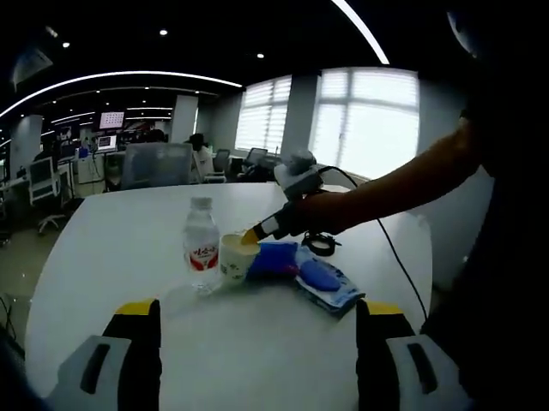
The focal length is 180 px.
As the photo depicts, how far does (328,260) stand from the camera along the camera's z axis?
0.431 metres

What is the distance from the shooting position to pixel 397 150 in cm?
171.8

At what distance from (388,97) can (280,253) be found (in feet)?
8.237

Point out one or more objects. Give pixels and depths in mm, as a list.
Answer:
- bottle (202, 244): 255 mm

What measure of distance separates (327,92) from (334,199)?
291.0cm

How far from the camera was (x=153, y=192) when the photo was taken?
2.402 feet

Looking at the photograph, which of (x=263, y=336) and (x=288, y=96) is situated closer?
(x=263, y=336)

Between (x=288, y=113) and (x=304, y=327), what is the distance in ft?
11.039

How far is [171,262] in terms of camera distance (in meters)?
0.348

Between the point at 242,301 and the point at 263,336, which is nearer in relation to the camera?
the point at 263,336

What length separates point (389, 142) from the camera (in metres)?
1.784

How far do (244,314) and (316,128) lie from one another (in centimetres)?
292.6

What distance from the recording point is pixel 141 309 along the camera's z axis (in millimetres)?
71

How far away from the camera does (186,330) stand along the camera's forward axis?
212 mm

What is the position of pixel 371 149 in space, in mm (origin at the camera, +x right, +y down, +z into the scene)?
(1319, -842, 2008)

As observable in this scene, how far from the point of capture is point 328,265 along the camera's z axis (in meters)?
0.400

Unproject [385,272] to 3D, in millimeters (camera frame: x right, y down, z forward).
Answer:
(302, 155, 388)

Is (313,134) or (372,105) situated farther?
(313,134)
